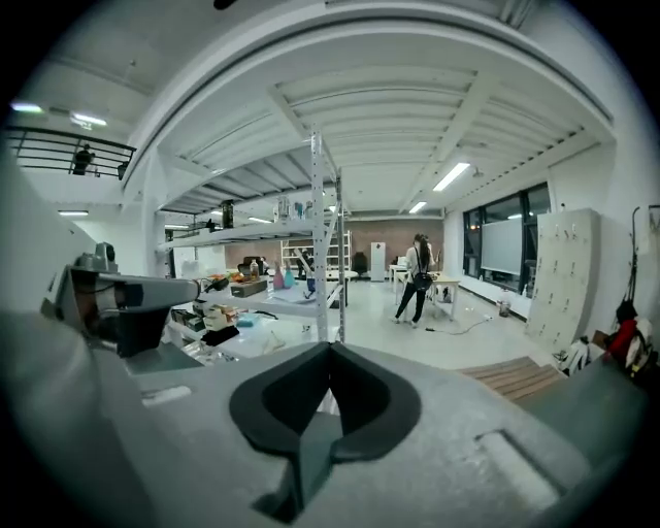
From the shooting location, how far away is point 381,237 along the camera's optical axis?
5416 millimetres

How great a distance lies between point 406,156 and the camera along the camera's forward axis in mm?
2154

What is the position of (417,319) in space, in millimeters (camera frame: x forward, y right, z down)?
(2290, 1399, 878)

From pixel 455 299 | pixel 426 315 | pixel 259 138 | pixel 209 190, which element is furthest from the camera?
pixel 426 315

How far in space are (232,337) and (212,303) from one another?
69.7cm

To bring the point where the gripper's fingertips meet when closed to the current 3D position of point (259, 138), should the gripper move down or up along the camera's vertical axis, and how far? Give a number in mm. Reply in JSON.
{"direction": "up", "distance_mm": 1780}

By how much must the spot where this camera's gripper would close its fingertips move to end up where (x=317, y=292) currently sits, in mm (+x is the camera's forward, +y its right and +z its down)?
(607, -59, 72)

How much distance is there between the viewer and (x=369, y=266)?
18.635ft

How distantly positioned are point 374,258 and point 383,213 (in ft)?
5.302

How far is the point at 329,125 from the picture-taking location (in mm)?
1560

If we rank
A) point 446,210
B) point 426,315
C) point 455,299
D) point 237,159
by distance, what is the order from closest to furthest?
point 237,159 < point 455,299 < point 426,315 < point 446,210

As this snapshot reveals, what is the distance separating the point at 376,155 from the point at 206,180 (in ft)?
8.059

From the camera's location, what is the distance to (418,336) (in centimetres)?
203.5

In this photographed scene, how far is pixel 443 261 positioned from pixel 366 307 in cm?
406.4

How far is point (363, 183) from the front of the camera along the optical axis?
3341 mm

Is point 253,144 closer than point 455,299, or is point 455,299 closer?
point 253,144

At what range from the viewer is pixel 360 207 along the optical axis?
507.5 centimetres

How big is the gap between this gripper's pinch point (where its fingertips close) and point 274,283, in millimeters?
1056

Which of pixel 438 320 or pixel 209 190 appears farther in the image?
pixel 438 320

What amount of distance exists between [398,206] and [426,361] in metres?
4.719

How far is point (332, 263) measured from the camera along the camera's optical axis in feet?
20.067

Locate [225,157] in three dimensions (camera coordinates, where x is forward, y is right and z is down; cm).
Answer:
(190.8, -168.7, -172.5)

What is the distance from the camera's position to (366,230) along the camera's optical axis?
18.171ft

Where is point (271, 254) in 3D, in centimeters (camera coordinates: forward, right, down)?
(553.0, -219.3, -41.3)

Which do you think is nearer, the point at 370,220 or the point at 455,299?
the point at 455,299

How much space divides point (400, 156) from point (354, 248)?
3.786 meters

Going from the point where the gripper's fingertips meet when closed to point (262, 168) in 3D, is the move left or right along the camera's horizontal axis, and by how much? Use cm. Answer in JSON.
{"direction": "left", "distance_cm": 43.6}
